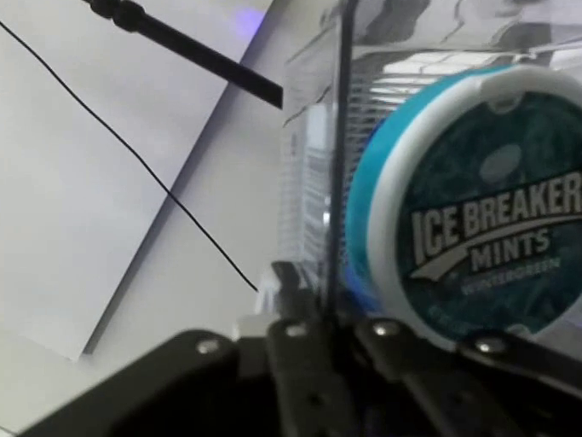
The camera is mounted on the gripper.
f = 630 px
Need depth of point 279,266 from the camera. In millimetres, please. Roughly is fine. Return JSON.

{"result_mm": 166}

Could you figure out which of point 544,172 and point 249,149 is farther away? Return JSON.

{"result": "point 249,149"}

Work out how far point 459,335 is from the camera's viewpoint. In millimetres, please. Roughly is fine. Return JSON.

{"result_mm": 163}

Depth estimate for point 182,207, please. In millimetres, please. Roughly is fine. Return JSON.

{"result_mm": 1084}

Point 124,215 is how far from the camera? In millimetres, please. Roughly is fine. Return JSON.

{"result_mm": 1090}

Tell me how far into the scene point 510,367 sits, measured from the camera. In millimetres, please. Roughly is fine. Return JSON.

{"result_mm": 120}

